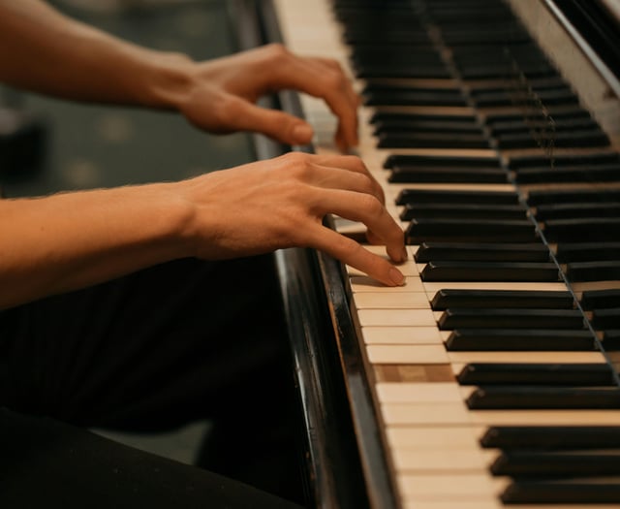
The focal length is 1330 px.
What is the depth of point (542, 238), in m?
0.926
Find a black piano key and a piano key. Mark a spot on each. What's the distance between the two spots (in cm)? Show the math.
Black piano key: pixel (536, 374), depth ≈ 79.6 cm
Piano key: pixel (471, 356), depth ≈ 81.4 cm
Difference across the image ≈ 3.8 cm
Depth difference = 81.4 - 79.6 = 1.8 cm
Total distance = √(difference across the image² + depth difference²) = √(3.8² + 1.8²) = 4.2 cm
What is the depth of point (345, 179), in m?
0.875
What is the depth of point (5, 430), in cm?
85.5
